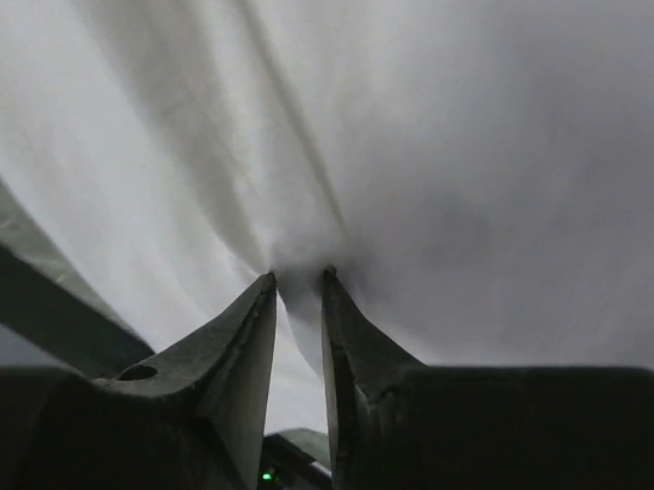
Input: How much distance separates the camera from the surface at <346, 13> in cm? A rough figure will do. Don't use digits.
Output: nine centimetres
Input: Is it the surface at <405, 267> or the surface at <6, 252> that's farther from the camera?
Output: the surface at <6, 252>
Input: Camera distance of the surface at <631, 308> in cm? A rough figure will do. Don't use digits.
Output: twelve centimetres
